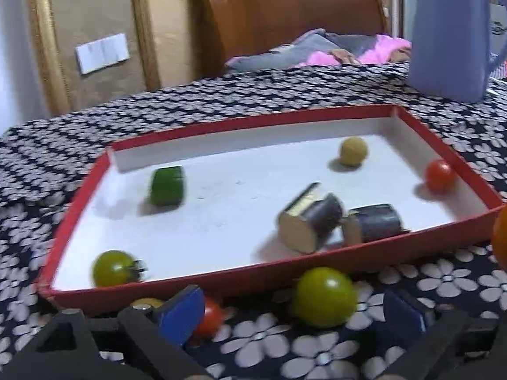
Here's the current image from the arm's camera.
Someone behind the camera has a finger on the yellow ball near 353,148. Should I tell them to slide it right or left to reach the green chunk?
left
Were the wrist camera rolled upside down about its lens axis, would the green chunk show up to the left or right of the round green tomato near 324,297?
right
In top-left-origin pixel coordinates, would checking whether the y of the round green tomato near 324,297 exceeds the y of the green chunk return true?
yes
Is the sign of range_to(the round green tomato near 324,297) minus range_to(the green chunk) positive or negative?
negative
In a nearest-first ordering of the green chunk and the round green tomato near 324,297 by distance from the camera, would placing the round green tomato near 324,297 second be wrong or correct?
wrong
